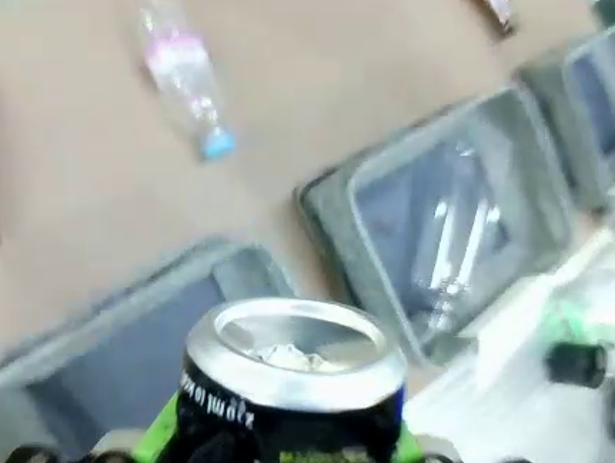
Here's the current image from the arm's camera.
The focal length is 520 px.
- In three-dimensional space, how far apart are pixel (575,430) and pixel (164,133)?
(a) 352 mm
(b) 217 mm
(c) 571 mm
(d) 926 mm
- (d)
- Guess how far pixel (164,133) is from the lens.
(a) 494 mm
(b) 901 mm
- (a)
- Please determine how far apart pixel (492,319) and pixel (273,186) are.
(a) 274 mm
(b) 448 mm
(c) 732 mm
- (a)
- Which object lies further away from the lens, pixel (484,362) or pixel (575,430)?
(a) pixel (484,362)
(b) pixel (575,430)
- (b)
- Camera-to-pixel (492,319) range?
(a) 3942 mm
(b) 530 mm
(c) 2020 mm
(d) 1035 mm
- (b)
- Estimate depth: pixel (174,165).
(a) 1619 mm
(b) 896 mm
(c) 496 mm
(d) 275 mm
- (c)
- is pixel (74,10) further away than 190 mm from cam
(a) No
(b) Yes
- (b)
